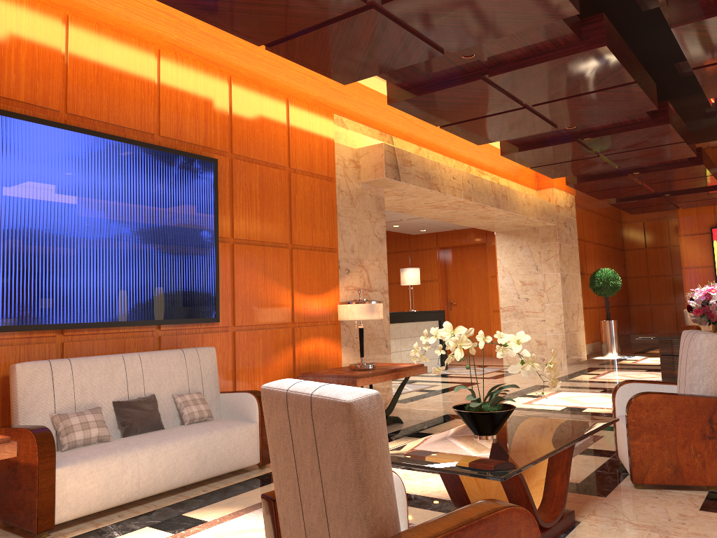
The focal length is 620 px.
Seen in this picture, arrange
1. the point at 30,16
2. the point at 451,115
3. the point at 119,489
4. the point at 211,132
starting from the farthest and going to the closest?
the point at 451,115 → the point at 211,132 → the point at 30,16 → the point at 119,489

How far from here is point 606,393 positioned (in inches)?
319

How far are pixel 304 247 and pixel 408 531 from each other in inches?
195

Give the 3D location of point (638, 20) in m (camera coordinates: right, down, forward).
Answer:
(2.99, -2.39, 6.64)

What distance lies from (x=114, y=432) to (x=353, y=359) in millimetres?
3300

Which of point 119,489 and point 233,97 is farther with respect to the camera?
point 233,97

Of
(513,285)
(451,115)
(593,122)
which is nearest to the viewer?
(451,115)

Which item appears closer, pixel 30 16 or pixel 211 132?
pixel 30 16

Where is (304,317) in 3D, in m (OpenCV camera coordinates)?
(-0.55, 0.76, 6.40)

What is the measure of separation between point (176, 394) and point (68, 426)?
0.92 meters

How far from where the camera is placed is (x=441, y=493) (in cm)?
398

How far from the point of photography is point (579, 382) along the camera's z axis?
9.29 meters

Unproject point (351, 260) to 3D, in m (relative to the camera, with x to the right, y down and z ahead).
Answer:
(-0.09, 0.20, 7.22)

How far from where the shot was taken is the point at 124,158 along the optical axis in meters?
4.80

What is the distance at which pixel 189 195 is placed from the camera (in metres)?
5.27

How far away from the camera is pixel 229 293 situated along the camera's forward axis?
18.4 ft

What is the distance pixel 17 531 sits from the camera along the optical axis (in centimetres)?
355

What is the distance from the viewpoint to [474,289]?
15044 millimetres

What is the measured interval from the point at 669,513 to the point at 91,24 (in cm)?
508

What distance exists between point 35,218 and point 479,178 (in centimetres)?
670

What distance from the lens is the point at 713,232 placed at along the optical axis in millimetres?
14743

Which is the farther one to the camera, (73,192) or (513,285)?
(513,285)

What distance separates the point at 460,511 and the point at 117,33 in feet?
14.9
